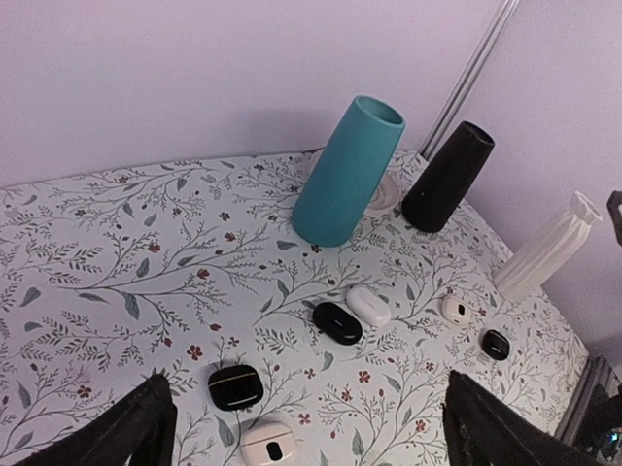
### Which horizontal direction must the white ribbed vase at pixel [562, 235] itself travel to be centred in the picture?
Left

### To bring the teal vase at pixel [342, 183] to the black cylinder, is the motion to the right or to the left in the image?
Right

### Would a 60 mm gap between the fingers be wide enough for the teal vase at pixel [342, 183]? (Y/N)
N

